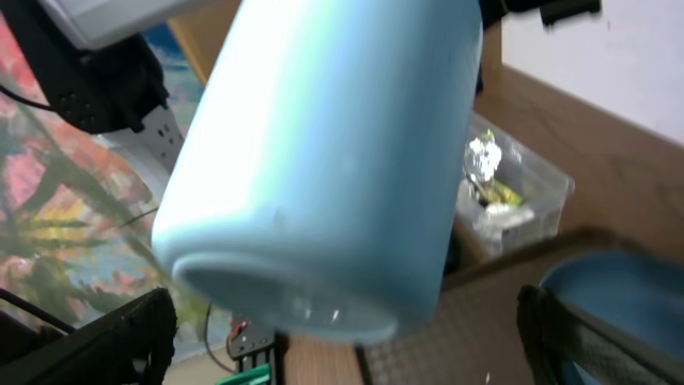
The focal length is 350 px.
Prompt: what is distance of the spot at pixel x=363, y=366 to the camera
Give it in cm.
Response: approximately 45.3 cm

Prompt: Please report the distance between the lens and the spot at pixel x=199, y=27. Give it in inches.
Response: approximately 32.2 in

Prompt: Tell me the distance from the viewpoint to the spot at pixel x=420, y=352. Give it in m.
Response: approximately 0.446 m

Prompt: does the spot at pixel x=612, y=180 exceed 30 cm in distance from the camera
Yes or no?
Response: yes

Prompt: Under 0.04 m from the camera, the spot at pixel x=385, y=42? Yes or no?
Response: no

